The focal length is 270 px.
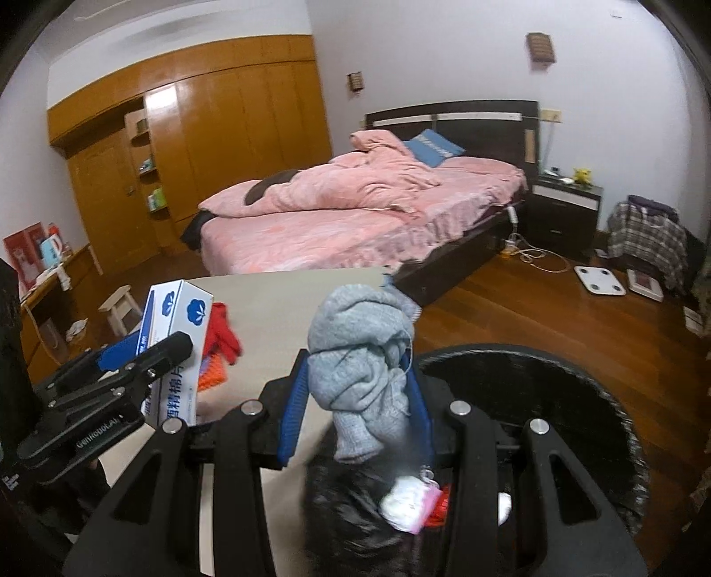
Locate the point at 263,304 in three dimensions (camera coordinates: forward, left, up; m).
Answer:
(0.507, 0.180, -0.025)

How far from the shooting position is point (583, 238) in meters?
1.222

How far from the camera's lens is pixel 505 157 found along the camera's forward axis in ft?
5.485

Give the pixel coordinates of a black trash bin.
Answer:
[591, 386]

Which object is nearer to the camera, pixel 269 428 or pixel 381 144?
pixel 269 428

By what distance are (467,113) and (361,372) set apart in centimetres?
238.3

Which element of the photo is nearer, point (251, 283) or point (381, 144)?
point (251, 283)

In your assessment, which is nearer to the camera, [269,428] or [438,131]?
[269,428]

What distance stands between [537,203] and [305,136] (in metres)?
2.945

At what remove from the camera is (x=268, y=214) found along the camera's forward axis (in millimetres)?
1320

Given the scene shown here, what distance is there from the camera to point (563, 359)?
25.7 centimetres

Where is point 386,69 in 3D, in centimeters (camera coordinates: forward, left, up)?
(211.5, -31.1, 228.9)

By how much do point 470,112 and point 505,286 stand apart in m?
1.519

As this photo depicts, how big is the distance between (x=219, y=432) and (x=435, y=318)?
3.814 feet

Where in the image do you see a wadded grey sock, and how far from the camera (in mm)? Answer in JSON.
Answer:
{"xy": [360, 359], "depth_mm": 105}

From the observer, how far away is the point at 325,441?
22.5cm

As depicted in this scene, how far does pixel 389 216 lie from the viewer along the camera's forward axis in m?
1.025

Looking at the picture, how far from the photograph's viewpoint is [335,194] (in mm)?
1121

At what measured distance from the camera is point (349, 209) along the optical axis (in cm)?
114.3
